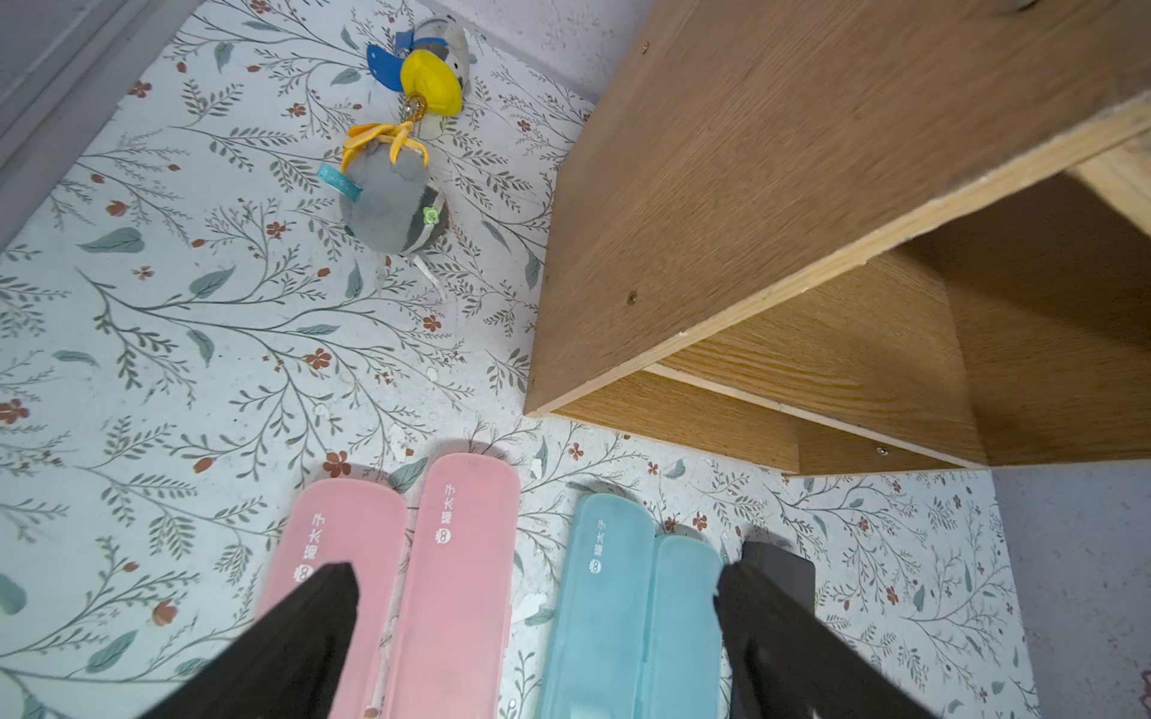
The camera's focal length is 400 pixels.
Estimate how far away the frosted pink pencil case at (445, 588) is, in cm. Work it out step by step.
Actual span ≈ 7.2 cm
Endpoints: (406, 583), (509, 598)
Span in the image = √((509 − 406)² + (598 − 583)²) = 104 px
Depth = focal length × actual span / span in the image = 400 × 7.2 / 104 = 27.7 cm
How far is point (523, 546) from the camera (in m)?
0.323
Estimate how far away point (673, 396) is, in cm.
39.1
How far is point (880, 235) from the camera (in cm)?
10.7
